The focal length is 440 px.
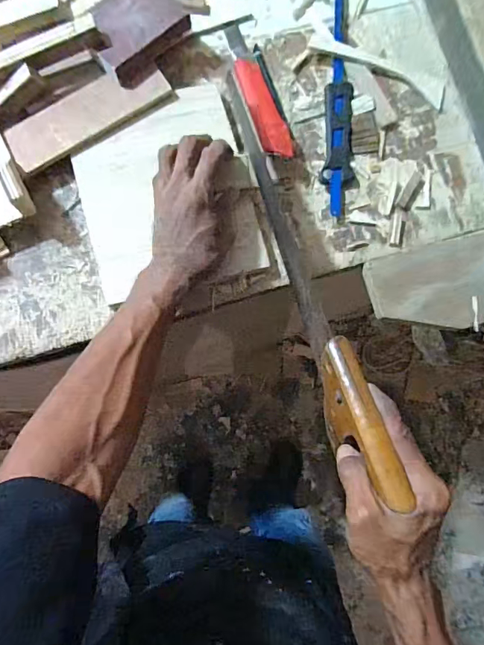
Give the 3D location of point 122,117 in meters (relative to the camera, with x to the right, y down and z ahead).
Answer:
(-0.127, -0.215, 0.483)

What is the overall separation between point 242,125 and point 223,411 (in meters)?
0.940

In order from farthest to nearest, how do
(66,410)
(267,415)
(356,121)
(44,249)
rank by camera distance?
(267,415) > (356,121) > (44,249) > (66,410)

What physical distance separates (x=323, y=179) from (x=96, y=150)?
0.245 m

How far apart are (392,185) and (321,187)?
8.1 cm

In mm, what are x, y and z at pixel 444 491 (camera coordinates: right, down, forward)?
(141, 118, 300)

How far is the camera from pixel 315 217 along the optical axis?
19.85 inches

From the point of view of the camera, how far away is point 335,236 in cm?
50.0

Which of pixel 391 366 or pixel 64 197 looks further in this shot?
pixel 391 366

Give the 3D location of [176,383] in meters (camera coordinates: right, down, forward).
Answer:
(-0.197, 0.187, 1.298)

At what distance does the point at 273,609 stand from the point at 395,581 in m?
0.151

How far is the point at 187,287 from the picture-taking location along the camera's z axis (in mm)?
406

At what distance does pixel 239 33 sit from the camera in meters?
0.540

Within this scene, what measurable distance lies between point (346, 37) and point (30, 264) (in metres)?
0.449

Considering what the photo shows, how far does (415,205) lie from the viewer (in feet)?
1.693

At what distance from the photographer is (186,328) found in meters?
1.309

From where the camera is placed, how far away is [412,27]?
572mm

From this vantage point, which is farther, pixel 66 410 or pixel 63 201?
pixel 63 201

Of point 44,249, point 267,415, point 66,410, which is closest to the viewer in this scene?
point 66,410

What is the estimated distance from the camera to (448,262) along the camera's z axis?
1.689 ft

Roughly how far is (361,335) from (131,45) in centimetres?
105.6

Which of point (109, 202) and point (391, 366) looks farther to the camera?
point (391, 366)

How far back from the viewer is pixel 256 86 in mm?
517
